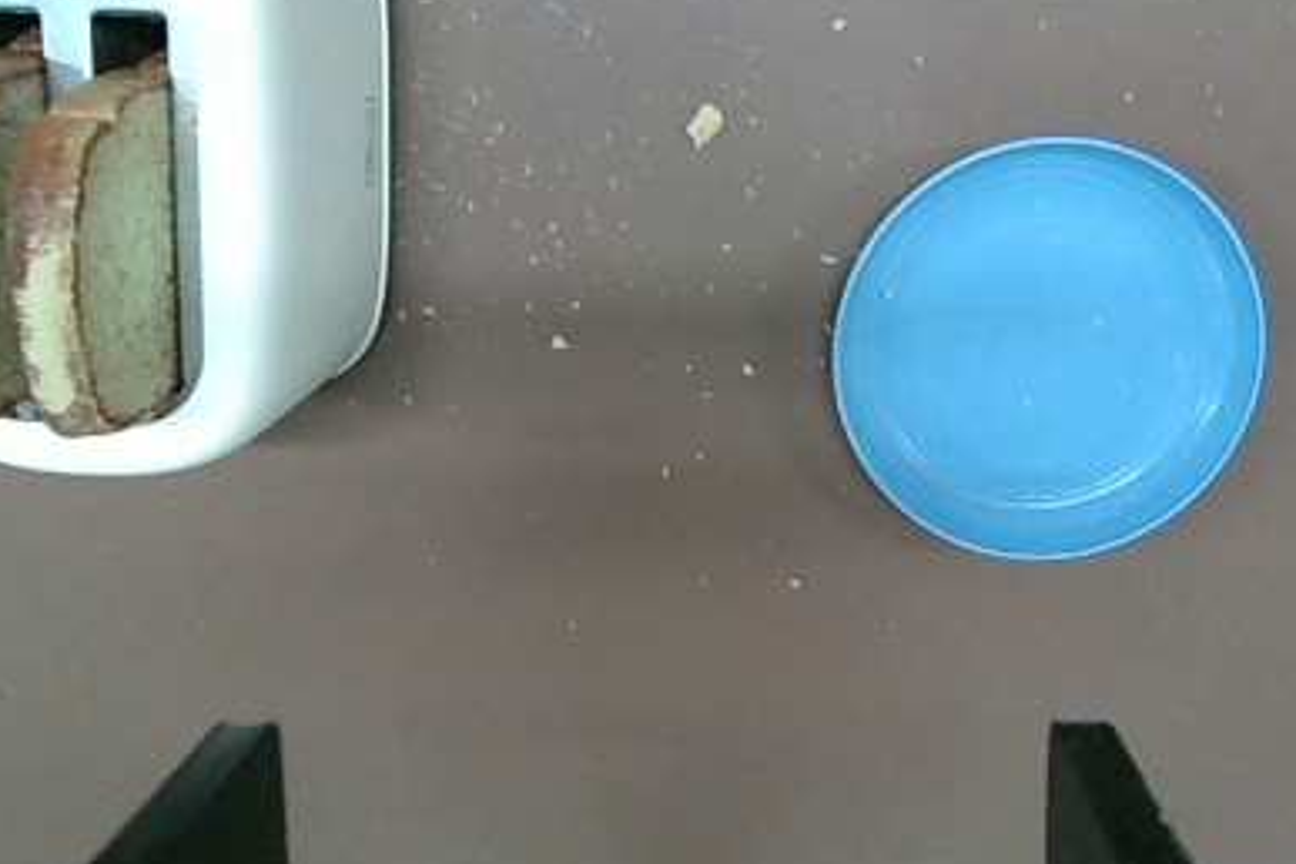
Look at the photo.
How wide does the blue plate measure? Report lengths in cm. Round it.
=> 20 cm
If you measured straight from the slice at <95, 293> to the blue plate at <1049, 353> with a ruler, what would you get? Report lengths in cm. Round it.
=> 41 cm
